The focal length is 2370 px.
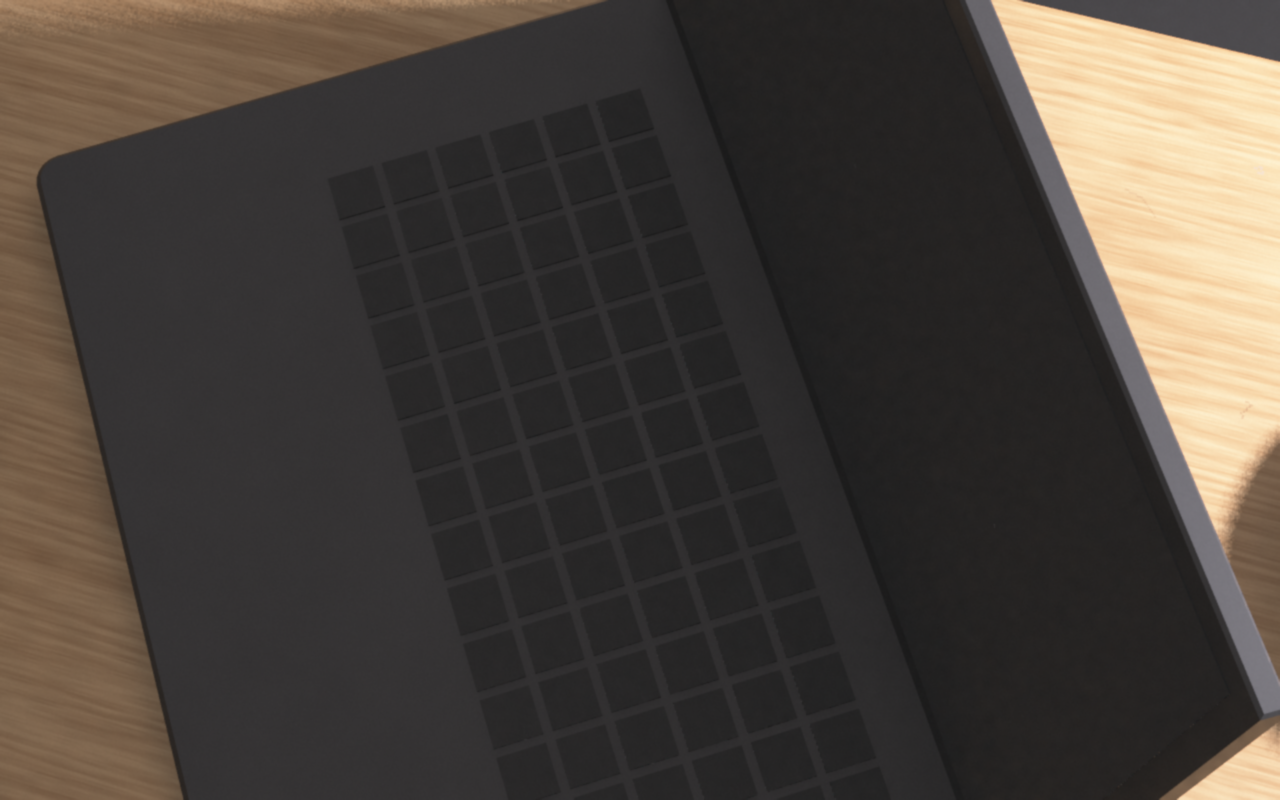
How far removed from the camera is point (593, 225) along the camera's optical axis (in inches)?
31.20

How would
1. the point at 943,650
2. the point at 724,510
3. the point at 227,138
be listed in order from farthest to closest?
the point at 227,138
the point at 724,510
the point at 943,650

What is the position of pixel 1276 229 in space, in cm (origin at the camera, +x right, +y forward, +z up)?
(21.4, 79.8, 5.7)

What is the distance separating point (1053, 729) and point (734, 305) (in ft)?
0.680

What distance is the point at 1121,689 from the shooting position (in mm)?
583

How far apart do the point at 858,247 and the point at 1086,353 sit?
14.3cm

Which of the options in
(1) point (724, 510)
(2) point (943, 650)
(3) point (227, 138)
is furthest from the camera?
(3) point (227, 138)

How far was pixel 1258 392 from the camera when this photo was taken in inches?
30.57

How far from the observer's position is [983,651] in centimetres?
66.8

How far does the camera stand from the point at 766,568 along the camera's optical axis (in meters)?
0.746

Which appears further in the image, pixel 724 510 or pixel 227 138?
pixel 227 138

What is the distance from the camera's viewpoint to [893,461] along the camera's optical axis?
70.4cm

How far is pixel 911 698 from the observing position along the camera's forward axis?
73.1 centimetres

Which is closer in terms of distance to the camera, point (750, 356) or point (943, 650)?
point (943, 650)

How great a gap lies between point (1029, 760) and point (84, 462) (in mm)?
328

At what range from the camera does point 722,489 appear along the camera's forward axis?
0.758 meters

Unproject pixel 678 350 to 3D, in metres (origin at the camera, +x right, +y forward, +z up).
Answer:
(0.013, 0.776, 0.016)

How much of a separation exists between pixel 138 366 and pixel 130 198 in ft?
0.204

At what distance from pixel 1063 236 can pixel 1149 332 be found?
0.772 feet

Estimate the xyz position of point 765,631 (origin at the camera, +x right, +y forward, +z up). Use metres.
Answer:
(0.039, 0.739, -0.072)

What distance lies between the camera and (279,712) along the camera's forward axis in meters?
0.736

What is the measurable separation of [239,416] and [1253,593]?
1.086ft

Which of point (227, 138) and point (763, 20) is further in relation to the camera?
point (227, 138)
